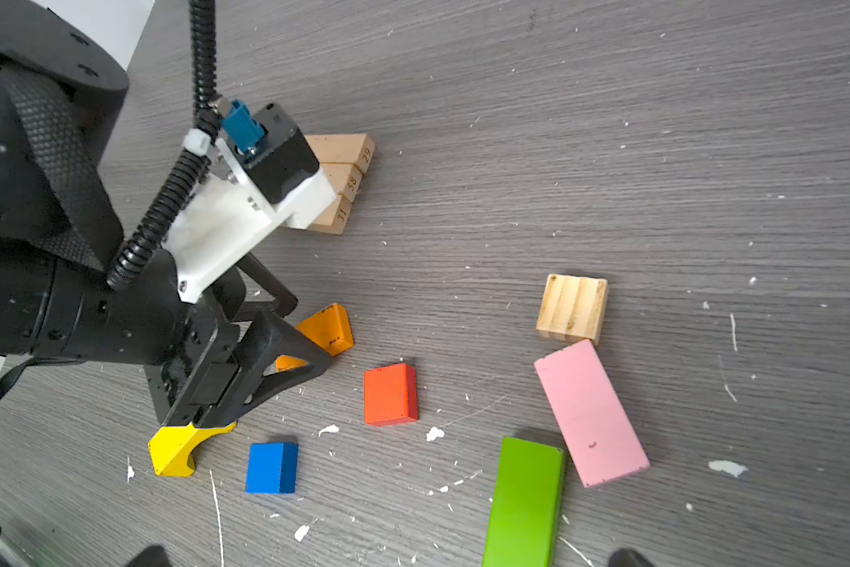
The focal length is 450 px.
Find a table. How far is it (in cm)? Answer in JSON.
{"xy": [751, 78], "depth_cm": 23.6}
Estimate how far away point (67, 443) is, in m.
0.44
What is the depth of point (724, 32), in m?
0.25
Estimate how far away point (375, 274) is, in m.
0.32
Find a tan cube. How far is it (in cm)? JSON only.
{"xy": [573, 308], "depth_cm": 23.0}
